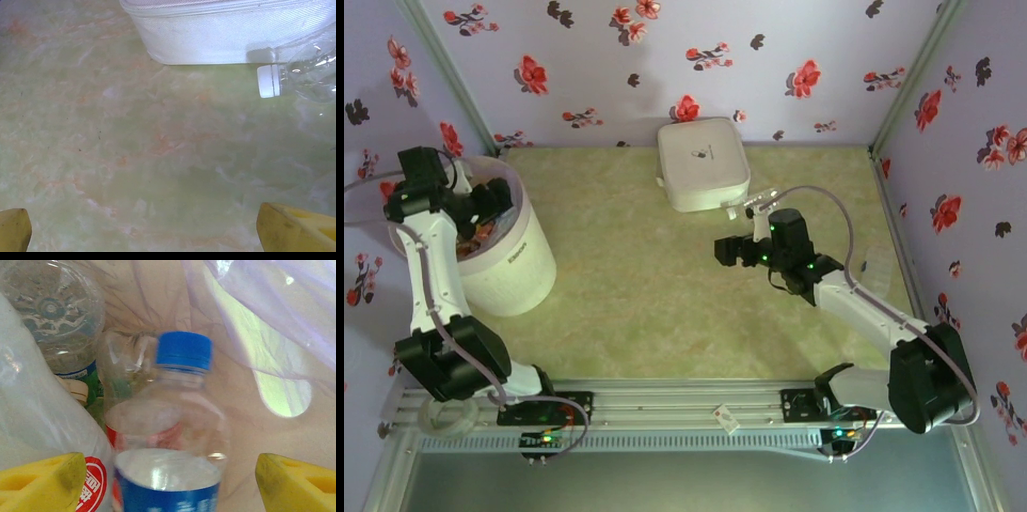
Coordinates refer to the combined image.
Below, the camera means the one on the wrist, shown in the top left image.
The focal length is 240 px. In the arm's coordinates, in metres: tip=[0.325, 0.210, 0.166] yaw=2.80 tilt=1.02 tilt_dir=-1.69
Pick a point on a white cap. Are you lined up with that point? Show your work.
White cap: at (268, 81)
Spot straight below the gripper: (202, 246)
Offset right in the image ~ 0.088 m
Offset up in the image ~ 0.136 m
Image right, in the arm's axes = (cos(yaw), sin(yaw)) = (cos(2.80), sin(2.80)) = (-0.942, 0.335)
Image up, in the arm's axes = (-sin(yaw), cos(yaw)) = (-0.335, -0.942)
Move = offset right * image right + offset up * image up = 0.088 * (-0.942, 0.335) + 0.136 * (-0.335, -0.942) = (-0.128, -0.099) m
Goal = tip + move = (0.325, 0.210) + (-0.128, -0.099) = (0.197, 0.111) m
Distance to move = sqrt((-0.128)**2 + (-0.099)**2) = 0.162 m
Lined up (within 0.02 m)? 0.162 >= 0.02, so no
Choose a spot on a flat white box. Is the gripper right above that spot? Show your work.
Flat white box: at (218, 17)
Spot straight below the gripper: (202, 246)
Offset right in the image ~ 0.055 m
Offset up in the image ~ 0.188 m
Image right, in the arm's axes = (cos(yaw), sin(yaw)) = (cos(2.80), sin(2.80)) = (-0.942, 0.335)
Image up, in the arm's axes = (-sin(yaw), cos(yaw)) = (-0.335, -0.942)
Move = offset right * image right + offset up * image up = 0.055 * (-0.942, 0.335) + 0.188 * (-0.335, -0.942) = (-0.115, -0.159) m
Goal = tip + move = (0.325, 0.210) + (-0.115, -0.159) = (0.210, 0.051) m
Distance to move = sqrt((-0.115)**2 + (-0.159)**2) = 0.196 m
Lined up (within 0.02 m)? 0.196 >= 0.02, so no
